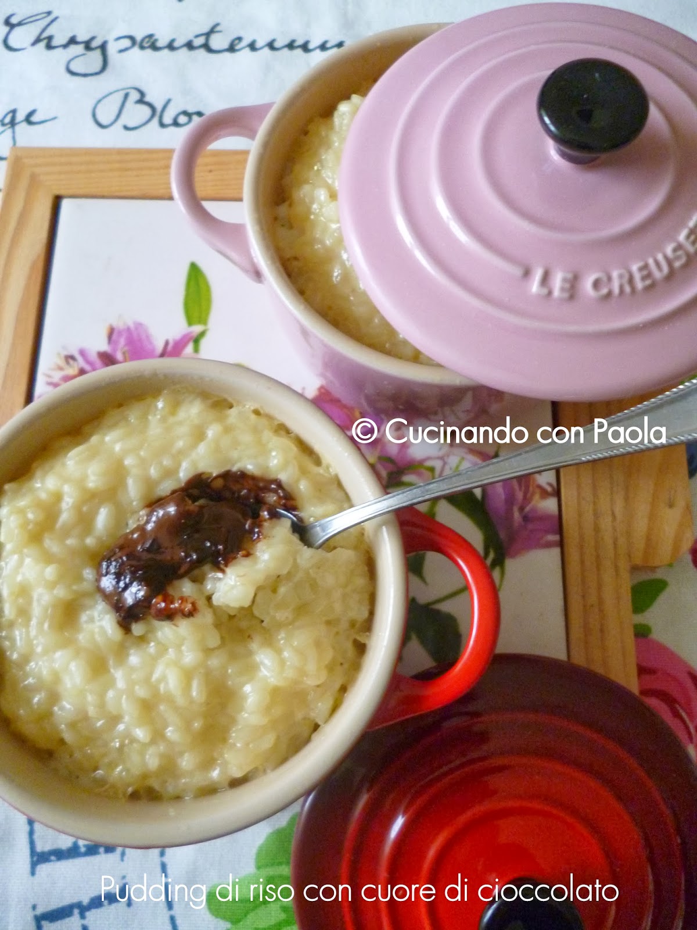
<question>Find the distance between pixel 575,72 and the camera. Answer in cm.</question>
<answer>24.0</answer>
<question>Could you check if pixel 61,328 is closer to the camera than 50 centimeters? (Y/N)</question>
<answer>Y</answer>
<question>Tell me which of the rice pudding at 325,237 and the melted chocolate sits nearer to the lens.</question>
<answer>melted chocolate</answer>
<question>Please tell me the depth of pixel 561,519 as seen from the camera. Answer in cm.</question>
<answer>29.8</answer>
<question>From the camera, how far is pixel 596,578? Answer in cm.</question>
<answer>29.2</answer>
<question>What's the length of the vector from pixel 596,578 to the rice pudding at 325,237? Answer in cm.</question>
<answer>11.5</answer>
